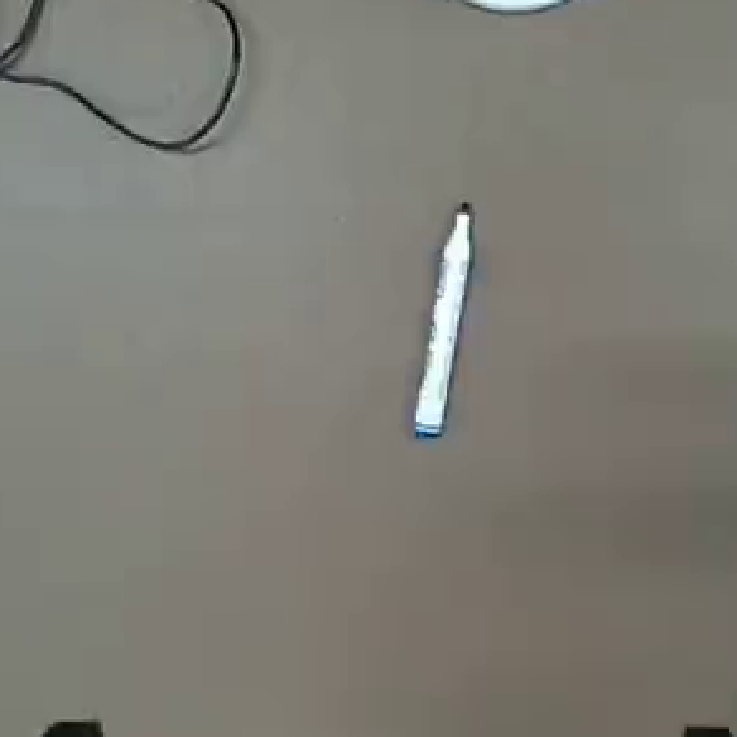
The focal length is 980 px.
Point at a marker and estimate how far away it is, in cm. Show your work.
Pixel: (460, 246)
Opposite edges: (427, 439), (465, 204)
Size in the image = √((465 − 427)² + (439 − 204)²) = 238 px
Real size ≈ 13.6 cm
Depth = focal length × real size ÷ size in the image = 980 × 13.6 ÷ 238 = 56.0 cm
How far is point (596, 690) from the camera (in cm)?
60.7
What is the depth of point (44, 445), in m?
0.578
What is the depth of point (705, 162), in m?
0.560
